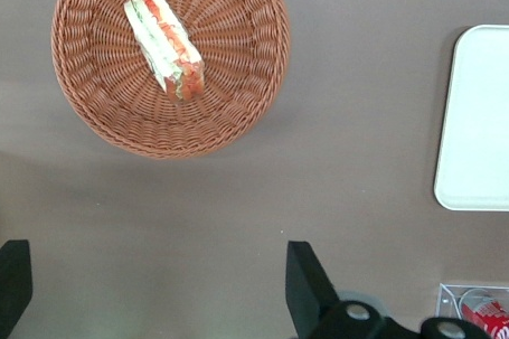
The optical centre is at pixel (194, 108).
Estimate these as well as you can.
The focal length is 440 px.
Locate the sandwich relative to the gripper fingertips. Express the answer as x, y, z in cm on the camera axes x right, y down, z forward.
Answer: (-2.2, -12.7, 32.9)
